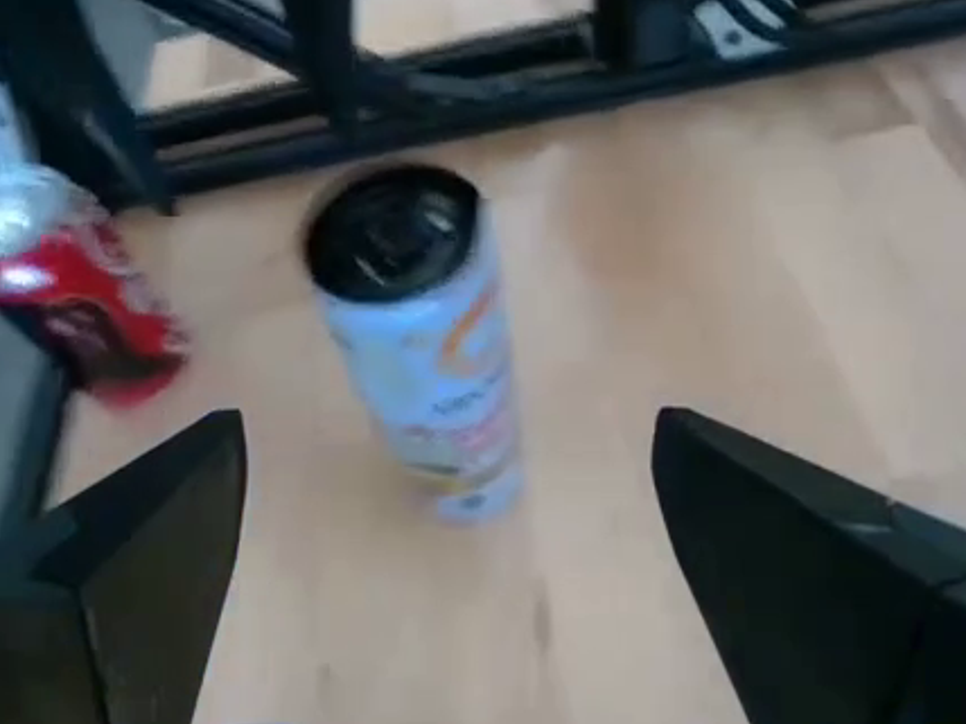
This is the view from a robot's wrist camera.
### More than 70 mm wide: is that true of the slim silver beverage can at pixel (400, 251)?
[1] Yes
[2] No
2

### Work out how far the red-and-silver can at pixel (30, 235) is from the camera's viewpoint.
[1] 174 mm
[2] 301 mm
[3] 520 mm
2

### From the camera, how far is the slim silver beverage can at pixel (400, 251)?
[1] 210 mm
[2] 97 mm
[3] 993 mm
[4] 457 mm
1

